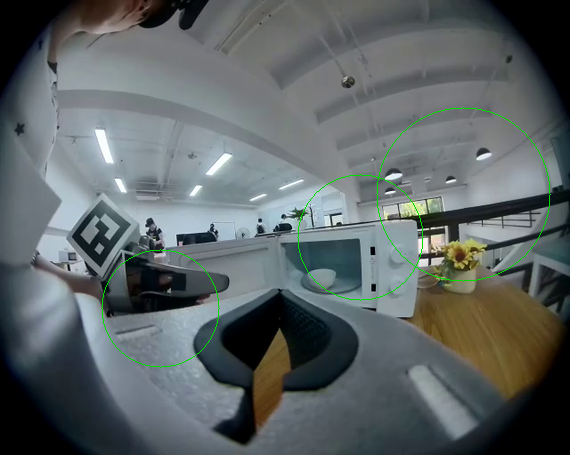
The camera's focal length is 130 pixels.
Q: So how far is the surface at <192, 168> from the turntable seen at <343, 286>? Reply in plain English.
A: I'd say 4.79 m.
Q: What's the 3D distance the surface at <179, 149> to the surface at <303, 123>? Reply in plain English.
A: Straight line: 3.05 m.
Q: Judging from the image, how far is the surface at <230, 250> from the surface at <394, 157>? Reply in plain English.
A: It's about 5.44 m.
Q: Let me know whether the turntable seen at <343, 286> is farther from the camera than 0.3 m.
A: yes
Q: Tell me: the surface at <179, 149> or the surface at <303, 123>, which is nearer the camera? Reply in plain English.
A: The surface at <303, 123> is nearer the lens.
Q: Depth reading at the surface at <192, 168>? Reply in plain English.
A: Depth: 3.55 m.
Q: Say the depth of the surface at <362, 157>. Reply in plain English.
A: Looks like 3.77 m.
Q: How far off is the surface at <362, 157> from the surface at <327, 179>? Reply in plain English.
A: Best guess: 2.18 m.
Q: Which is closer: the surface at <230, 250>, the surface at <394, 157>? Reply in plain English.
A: It looks like the surface at <230, 250> is nearer.
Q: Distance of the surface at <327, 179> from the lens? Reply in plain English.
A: Estimated at 2.93 m.
